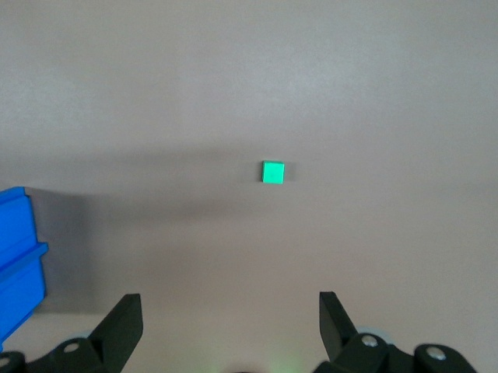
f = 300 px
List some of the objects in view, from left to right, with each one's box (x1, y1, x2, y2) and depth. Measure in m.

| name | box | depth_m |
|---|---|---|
| blue plastic bin | [0, 187, 48, 352] | 0.550 |
| green cube | [262, 161, 285, 184] | 0.535 |

